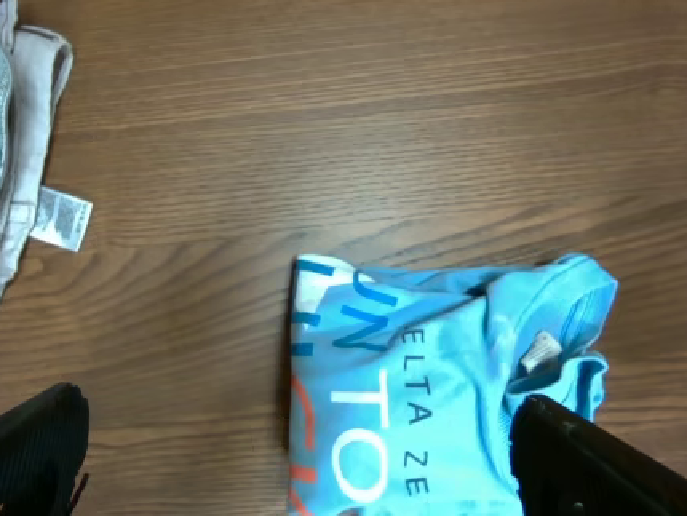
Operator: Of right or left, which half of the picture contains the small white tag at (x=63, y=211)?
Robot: left
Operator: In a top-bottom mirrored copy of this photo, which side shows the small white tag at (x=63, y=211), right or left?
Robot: left
